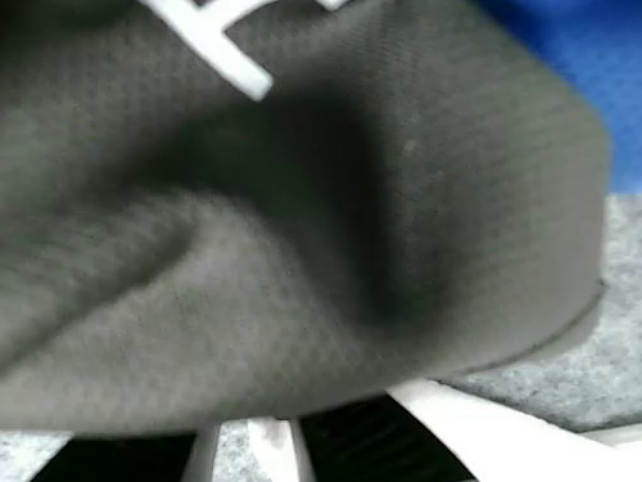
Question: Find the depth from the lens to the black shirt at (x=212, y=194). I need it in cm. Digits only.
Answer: 6.3

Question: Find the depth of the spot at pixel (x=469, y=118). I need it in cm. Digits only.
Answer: 6.9

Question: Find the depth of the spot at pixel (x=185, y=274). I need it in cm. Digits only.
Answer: 6.3

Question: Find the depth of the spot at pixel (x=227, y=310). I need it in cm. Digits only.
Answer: 6.5

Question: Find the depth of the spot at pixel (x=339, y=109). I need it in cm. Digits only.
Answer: 7.0

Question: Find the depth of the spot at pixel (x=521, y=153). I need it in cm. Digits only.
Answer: 7.1

